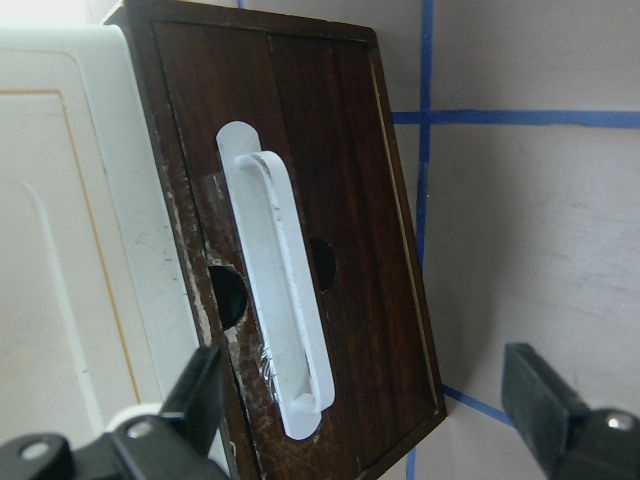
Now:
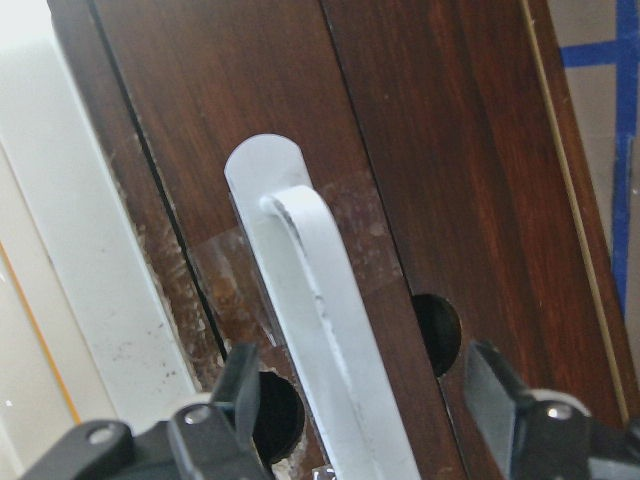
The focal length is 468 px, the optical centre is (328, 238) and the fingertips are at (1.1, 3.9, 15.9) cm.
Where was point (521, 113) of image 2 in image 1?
[371, 145]
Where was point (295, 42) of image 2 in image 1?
[257, 75]
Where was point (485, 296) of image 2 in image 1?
[349, 246]
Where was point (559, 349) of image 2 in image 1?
[388, 288]
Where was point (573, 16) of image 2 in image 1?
[398, 95]
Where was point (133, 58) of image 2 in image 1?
[172, 61]
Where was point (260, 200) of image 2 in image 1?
[236, 158]
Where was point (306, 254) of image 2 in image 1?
[272, 183]
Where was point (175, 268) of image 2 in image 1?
[183, 189]
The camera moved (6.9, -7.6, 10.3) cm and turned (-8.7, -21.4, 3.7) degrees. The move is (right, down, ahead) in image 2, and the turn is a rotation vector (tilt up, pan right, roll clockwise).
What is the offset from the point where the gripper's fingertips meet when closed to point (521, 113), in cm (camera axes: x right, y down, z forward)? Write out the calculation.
In image 1: (371, 145)
Lens distortion: small
Without the rotation = (371, 145) rotated by (8.7, 21.4, -3.7) degrees = (560, 43)
Parallax in y = 43 - 113 = -70 px
Pixels from centre = 43 - 238 = -195 px
Depth = (focal length · move down - pixels from centre · move ahead) / parallax = (468 · (-7.6) - (-195) · 10.3) / (-70) = (-3556.8 - (-2008.5)) / (-70) = -1548.3 / (-70) = 22.1 cm
Right of the camera = (x - centre x) · depth / focal length = (521 - 328) · 22.1 / 468 = 9.1 cm
Down from the camera = (y - centre y) · depth / focal length = (113 - 238) · 22.1 / 468 = -5.9 cm
From the fingertips = (right, down, depth) - fingertips = (9.1, -5.9, 22.1) - (1.1, 3.9, 15.9) = (8.0, -9.8, 6.2) cm
Would the fingertips close on that exact spot? no
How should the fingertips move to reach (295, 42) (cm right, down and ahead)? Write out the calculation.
In image 1: (257, 75)
Lens distortion: small
Without the rotation = (257, 75) rotated by (8.7, 21.4, -3.7) degrees = (422, -13)
Parallax in x = 422 - 295 = 127 px
Pixels from centre = 422 - 328 = 94 px
Depth = (focal length · move right - pixels from centre · move ahead) / parallax = (468 · 6.9 - 94 · 10.3) / 127 = (3229.2 - 968.2) / 127 = 2261 / 127 = 17.8 cm
Right of the camera = (x - centre x) · depth / focal length = (295 - 328) · 17.8 / 468 = -1.3 cm
Down from the camera = (y - centre y) · depth / focal length = (42 - 238) · 17.8 / 468 = -7.5 cm
From the fingertips = (right, down, depth) - fingertips = (-1.3, -7.5, 17.8) - (1.1, 3.9, 15.9) = (-2.4, -11.4, 1.9) cm
Would the fingertips close on that exact spot? no
